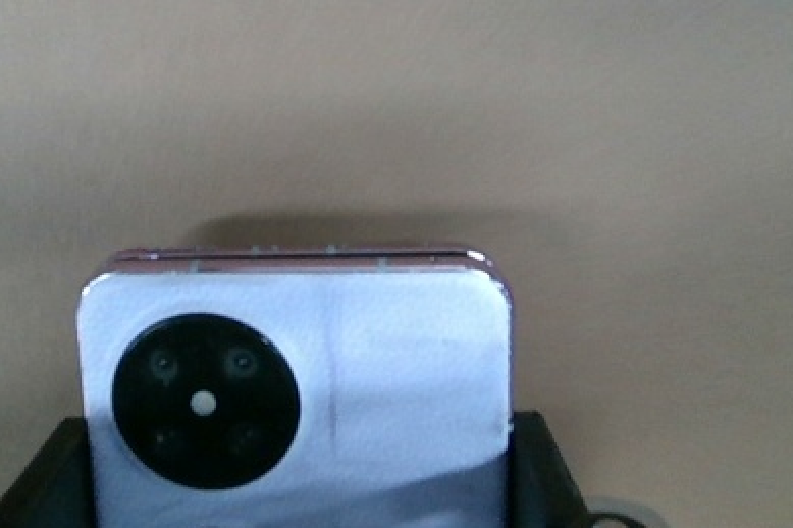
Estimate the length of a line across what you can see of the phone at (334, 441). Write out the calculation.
Actual size ~ 6.9 cm
Edge pixels: (90, 441), (506, 441)
Size in pixels = 506 - 90 = 416 px
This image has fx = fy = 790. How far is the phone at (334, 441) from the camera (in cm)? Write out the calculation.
Depth = focal length * actual size / size in pixels = 790 * 6.9 / 416 = 13.1 cm
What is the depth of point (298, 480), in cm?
13.1
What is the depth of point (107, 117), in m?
0.152
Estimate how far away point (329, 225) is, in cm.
15.4
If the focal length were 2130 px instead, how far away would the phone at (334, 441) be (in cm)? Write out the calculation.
Depth = focal length * actual size / size in pixels = 2130 * 6.9 / 416 = 35.3 cm
